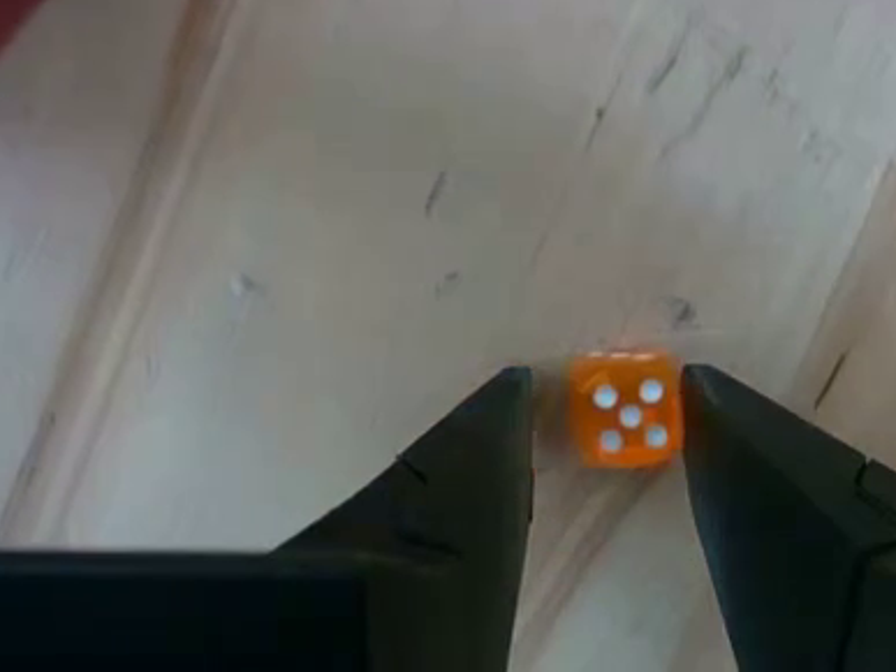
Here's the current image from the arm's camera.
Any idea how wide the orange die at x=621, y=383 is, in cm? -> 1.5 centimeters
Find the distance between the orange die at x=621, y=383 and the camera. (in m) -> 0.102 meters
